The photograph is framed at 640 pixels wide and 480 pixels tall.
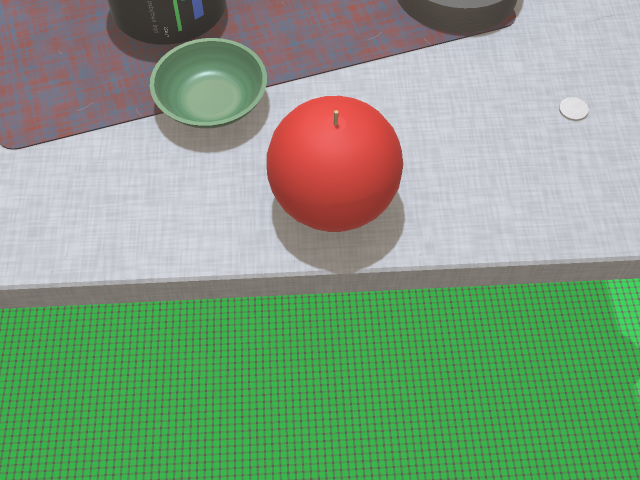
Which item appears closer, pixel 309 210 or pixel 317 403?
pixel 309 210

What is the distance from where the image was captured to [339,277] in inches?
20.24

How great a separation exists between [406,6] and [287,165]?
21.7 centimetres

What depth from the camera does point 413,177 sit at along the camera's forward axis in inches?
21.53

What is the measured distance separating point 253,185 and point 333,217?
0.279 ft

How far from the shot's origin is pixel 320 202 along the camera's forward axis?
0.472 m

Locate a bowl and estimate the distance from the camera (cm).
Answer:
[208, 82], 58.3 cm

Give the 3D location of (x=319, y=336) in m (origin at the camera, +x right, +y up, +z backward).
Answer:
(-0.001, -0.153, -1.305)

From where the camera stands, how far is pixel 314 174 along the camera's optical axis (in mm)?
466

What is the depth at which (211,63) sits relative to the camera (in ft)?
1.927

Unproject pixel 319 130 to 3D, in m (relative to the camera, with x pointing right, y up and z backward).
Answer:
(0.000, 0.062, -0.470)

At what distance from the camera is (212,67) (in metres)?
0.588

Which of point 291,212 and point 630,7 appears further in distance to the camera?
point 630,7

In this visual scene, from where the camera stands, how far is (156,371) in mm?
1273

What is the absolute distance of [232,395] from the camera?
125.3 cm

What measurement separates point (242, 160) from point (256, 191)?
0.090 feet

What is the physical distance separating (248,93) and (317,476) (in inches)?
29.89

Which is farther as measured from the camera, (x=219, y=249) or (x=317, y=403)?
(x=317, y=403)
